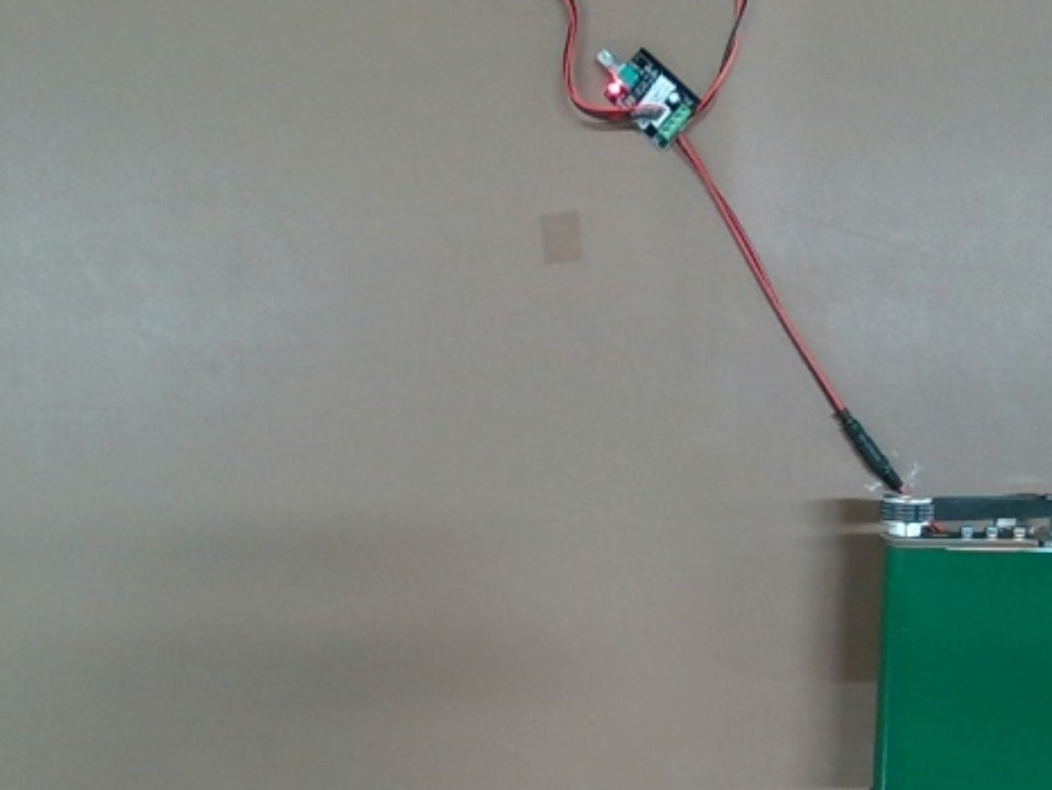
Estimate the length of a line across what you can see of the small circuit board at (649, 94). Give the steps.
True span ≈ 6.5 cm
Edges: (607, 52), (683, 127)
Apparent span = sqrt((683 - 607)^2 + (127 - 52)^2) = 107 px
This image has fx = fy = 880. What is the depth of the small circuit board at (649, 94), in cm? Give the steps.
Distance from the camera = focal length * true span / apparent span = 880 * 6.5 / 107 = 53.5 cm
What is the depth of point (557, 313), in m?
0.541
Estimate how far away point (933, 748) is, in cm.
49.0
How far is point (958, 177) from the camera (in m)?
0.520
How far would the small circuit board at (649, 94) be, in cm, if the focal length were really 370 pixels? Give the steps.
Distance from the camera = focal length * true span / apparent span = 370 * 6.5 / 107 = 22.5 cm
